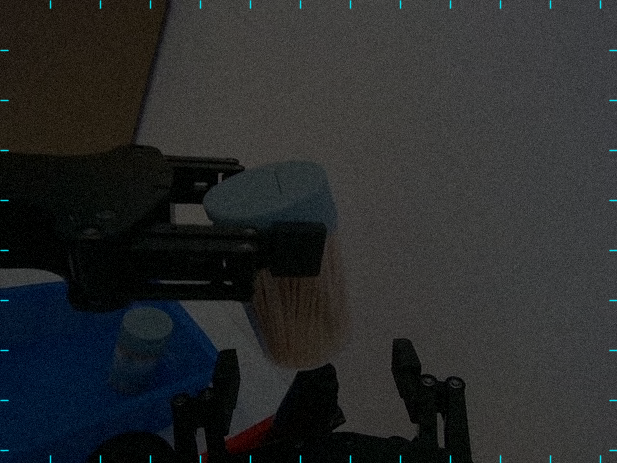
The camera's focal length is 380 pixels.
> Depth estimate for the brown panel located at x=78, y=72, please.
63.6 centimetres
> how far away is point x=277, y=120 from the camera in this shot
50.7 centimetres
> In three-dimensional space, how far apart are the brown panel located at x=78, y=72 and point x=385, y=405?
69.5 centimetres
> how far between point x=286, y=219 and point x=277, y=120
39.0 centimetres
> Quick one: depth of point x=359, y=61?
42.4 centimetres
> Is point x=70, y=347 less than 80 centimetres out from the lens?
yep
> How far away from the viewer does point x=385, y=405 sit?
41.4 centimetres
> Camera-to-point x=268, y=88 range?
51.7 centimetres
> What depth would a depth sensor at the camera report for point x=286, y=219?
14.6 centimetres
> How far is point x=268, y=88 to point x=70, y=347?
40.0 centimetres
